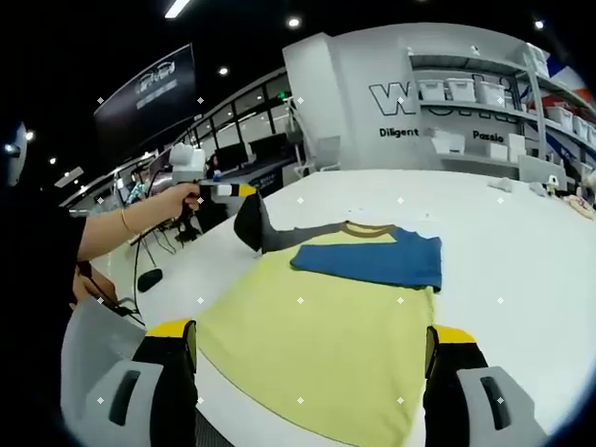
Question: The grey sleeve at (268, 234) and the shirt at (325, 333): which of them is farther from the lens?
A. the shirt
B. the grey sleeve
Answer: B.

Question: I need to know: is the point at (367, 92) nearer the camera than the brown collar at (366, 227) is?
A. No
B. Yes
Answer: A.

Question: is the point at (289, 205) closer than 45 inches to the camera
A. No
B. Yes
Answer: B.

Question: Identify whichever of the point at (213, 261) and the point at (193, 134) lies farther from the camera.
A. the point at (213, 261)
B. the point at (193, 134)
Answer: B.

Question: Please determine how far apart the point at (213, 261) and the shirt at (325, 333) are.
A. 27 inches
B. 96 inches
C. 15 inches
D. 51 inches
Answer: C.

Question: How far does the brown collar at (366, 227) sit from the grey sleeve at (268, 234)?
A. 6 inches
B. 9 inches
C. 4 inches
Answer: B.

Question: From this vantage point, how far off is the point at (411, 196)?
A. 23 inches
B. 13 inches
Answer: A.

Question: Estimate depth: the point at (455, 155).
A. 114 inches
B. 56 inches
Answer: B.

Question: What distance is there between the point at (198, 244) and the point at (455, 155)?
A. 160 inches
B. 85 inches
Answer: B.

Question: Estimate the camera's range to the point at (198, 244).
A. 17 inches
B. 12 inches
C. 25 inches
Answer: C.

